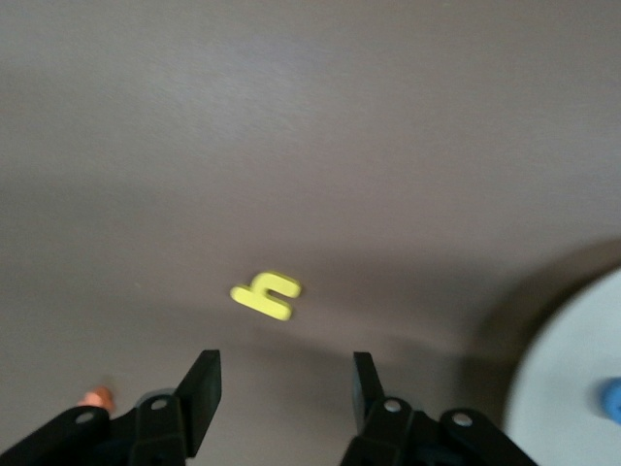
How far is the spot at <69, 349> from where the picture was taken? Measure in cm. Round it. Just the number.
23

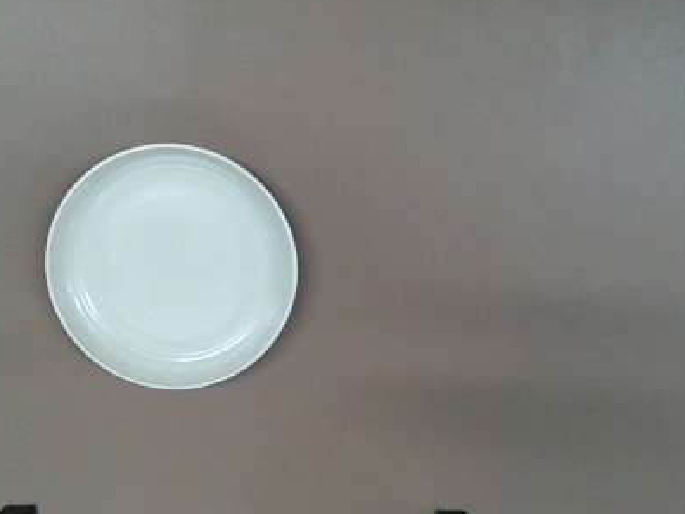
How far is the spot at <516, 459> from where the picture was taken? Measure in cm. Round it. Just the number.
60

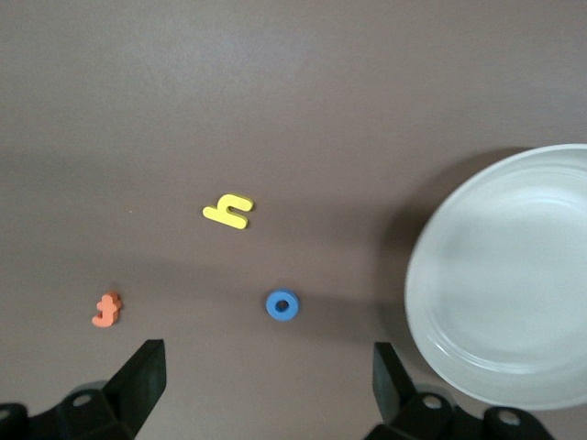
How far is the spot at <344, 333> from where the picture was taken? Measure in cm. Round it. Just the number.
29

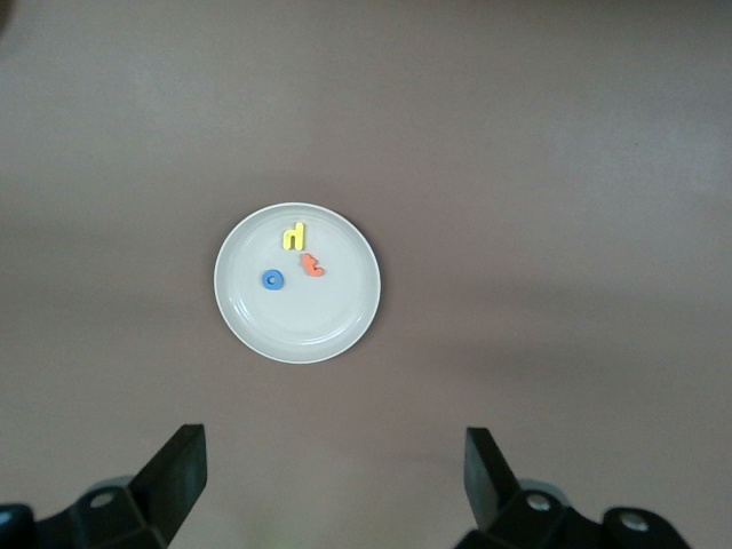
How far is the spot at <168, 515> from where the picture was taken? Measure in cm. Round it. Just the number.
12

